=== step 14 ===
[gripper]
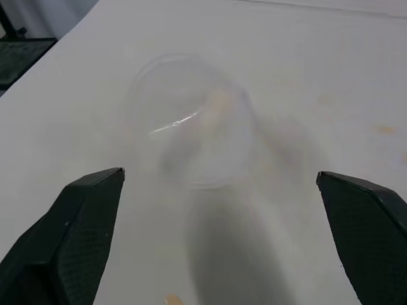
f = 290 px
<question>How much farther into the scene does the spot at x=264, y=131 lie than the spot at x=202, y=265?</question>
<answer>0.047 m</answer>
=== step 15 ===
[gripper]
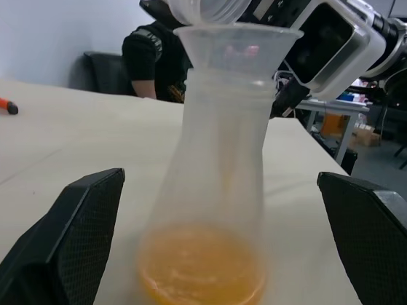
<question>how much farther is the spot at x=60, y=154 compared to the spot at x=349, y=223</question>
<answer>0.266 m</answer>
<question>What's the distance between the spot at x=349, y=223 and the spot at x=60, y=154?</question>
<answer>0.343 m</answer>
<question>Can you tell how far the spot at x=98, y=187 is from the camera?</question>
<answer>0.078 m</answer>
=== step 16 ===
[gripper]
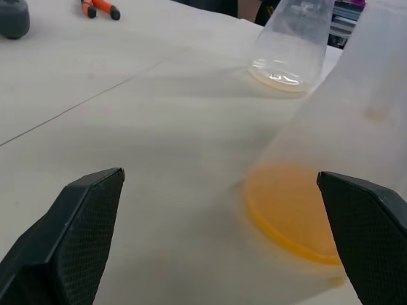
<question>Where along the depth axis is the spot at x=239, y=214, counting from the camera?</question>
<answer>0.171 m</answer>
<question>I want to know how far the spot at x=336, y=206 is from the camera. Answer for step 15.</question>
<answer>0.090 m</answer>
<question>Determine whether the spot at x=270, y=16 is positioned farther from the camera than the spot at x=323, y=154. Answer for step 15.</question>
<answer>Nope</answer>
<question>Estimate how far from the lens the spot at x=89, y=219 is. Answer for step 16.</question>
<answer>0.070 m</answer>
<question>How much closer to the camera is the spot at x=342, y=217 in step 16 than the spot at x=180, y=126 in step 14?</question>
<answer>0.086 m</answer>
